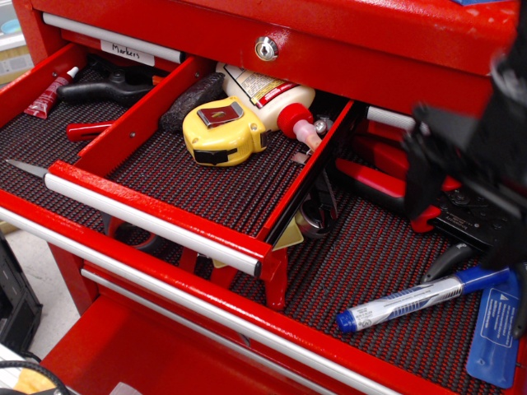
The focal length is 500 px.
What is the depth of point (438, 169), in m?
0.280
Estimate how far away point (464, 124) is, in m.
0.263
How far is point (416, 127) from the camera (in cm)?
27.9
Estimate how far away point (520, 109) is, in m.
0.220
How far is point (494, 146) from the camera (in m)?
0.239
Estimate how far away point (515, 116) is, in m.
0.223
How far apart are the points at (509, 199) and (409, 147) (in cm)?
6.0
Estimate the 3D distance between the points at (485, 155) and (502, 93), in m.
0.040
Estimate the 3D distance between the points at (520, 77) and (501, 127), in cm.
2.6
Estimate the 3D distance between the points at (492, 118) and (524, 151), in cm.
2.1
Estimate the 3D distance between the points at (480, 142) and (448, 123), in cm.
2.5
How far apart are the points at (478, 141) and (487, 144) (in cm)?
0.4
